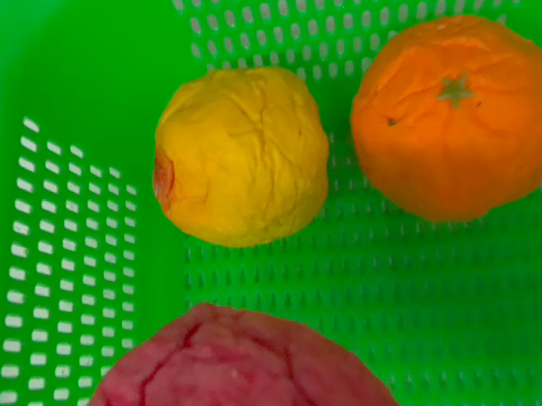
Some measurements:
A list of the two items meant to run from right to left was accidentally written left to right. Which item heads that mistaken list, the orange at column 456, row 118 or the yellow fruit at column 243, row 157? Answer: The yellow fruit.
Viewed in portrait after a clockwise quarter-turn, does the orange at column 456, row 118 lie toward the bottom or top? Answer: Bottom.
